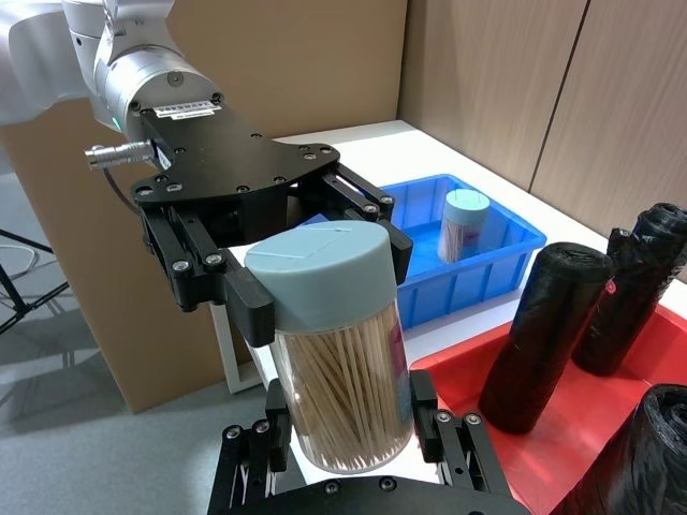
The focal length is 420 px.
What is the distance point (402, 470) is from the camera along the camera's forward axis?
0.317 m

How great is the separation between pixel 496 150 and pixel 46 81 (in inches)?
25.03

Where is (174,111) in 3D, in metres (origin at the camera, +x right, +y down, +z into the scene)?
(-0.085, -0.075, 0.214)

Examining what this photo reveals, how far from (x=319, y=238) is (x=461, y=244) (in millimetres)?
386

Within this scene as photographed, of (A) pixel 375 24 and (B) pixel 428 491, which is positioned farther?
(A) pixel 375 24

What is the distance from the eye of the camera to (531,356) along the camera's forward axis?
0.952ft

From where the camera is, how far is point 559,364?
291mm

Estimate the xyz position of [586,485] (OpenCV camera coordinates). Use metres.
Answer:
(0.126, 0.117, 0.215)

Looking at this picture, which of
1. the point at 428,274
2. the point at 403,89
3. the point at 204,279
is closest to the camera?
the point at 204,279

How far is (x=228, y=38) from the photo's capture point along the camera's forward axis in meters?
0.691

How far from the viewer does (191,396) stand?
108.7 cm

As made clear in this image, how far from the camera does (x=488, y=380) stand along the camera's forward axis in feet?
1.112

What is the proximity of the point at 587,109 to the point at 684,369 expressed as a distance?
14.18 inches

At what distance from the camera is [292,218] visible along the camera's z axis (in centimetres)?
18.8

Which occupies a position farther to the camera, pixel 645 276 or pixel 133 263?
pixel 133 263

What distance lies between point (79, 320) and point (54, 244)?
0.701 m

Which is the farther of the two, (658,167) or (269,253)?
(658,167)

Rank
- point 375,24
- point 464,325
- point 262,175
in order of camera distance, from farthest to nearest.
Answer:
point 375,24, point 464,325, point 262,175

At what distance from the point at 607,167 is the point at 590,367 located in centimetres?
30.5

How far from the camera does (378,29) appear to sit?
79.7 cm

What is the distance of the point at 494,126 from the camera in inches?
27.88

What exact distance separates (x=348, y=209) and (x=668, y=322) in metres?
0.335

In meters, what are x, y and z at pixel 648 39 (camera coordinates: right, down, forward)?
(0.349, -0.249, 0.477)
